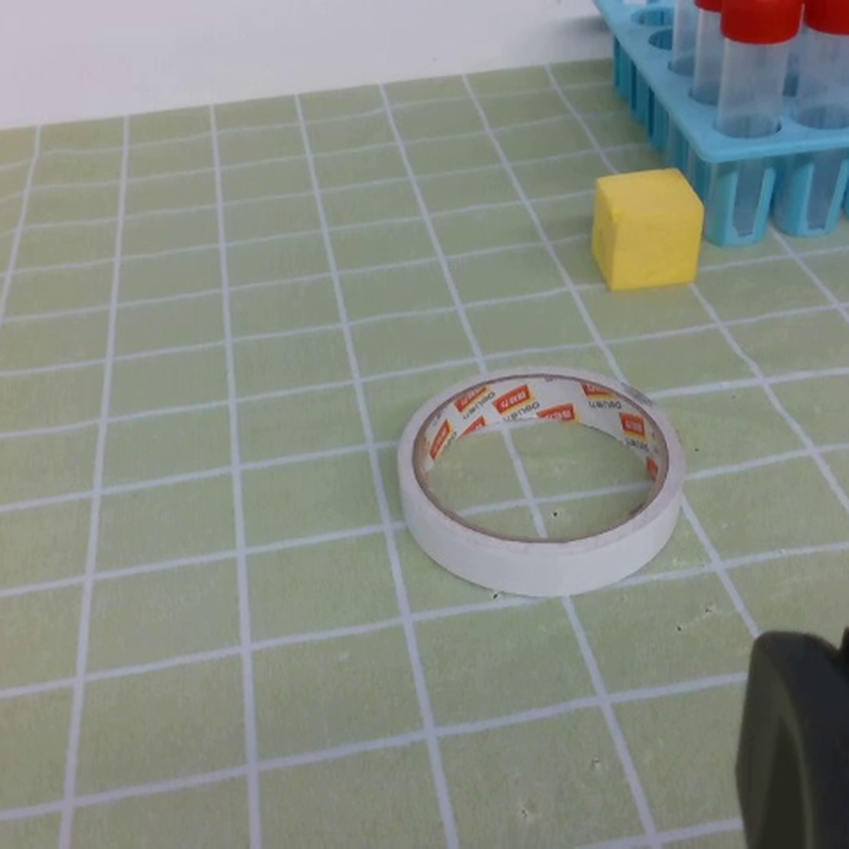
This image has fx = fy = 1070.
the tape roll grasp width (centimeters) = 9.1
